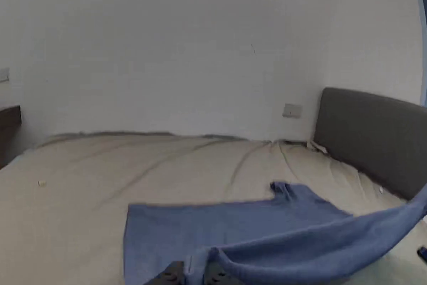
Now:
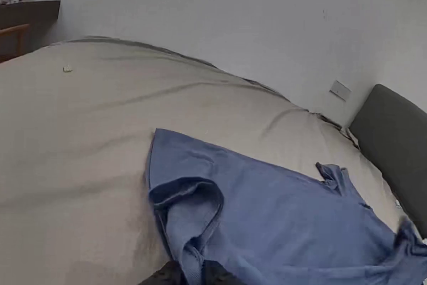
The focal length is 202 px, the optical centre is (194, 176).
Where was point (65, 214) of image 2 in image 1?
out of view
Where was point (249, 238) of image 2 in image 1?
out of view
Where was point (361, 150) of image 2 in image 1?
[332, 156]
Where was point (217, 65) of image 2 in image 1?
[174, 132]
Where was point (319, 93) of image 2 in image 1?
[274, 121]
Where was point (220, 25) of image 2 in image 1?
[166, 95]
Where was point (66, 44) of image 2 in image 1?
[35, 151]
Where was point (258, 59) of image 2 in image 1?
[209, 113]
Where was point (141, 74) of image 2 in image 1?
[106, 170]
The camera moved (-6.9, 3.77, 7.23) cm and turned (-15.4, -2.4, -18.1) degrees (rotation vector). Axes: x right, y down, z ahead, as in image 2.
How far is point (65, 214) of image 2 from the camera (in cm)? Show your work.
Match in image 1: out of view, so can't triangulate
Estimated depth ≈ 20.5 cm
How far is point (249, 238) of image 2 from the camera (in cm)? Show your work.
Match in image 1: out of view, so can't triangulate
Estimated depth ≈ 24.6 cm
